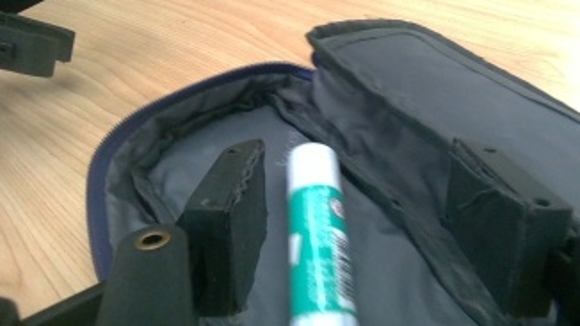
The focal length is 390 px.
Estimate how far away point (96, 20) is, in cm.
36.7
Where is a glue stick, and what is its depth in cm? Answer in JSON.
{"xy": [324, 310], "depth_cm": 14.0}
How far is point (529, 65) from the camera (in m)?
0.264
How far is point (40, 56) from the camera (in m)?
0.273
